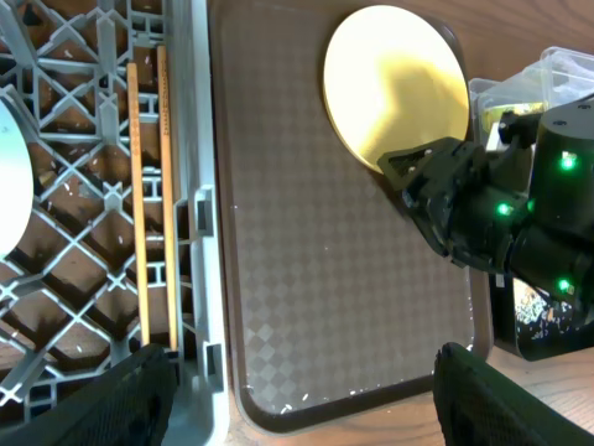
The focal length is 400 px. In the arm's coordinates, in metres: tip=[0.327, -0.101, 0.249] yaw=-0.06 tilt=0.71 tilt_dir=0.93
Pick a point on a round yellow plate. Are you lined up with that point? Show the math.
Round yellow plate: pixel (395, 81)
Spot straight below the gripper: (162, 299)
Gap right in the picture: about 0.233 m
Gap up in the picture: about 0.228 m
Picture right, in the arm's axes = (cos(yaw), sin(yaw)) = (cos(-0.06), sin(-0.06)) = (0.998, -0.060)
Picture up, in the arm's axes = (-sin(yaw), cos(yaw)) = (0.060, 0.998)
Move = gap right * picture right + gap up * picture up = 0.233 * (0.998, -0.060) + 0.228 * (0.060, 0.998) = (0.246, 0.214) m
Target = tip + move = (0.327, -0.101) + (0.246, 0.214) = (0.573, 0.113) m
Length of the move = sqrt(0.246^2 + 0.214^2) = 0.326 m
Lined up (within 0.02 m)? 0.326 >= 0.02, so no
